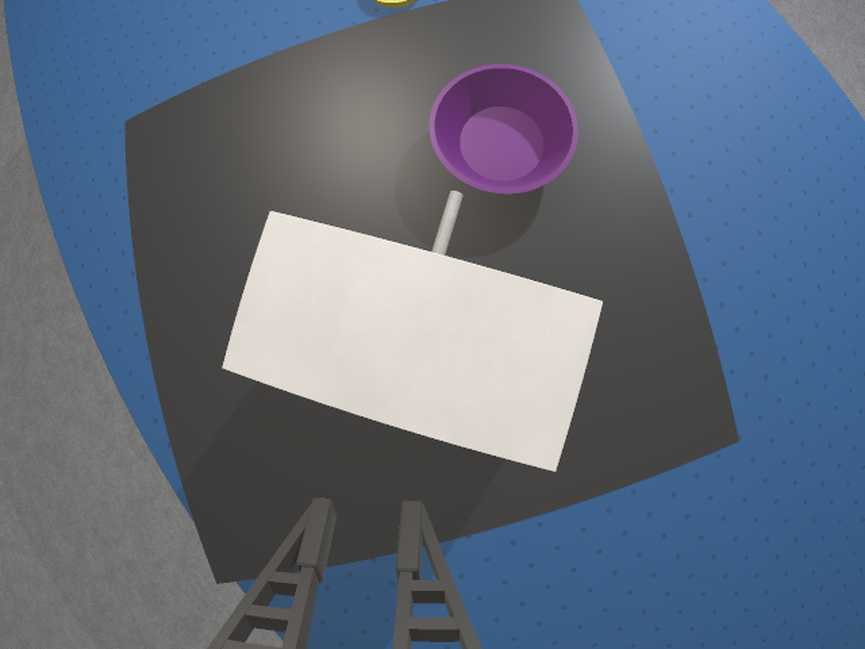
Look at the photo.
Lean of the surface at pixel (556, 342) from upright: 90 degrees
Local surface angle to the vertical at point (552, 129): 33 degrees
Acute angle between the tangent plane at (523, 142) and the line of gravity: 90 degrees
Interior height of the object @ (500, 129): 3 cm
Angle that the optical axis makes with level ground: 84 degrees
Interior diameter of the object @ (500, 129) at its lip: 10 cm
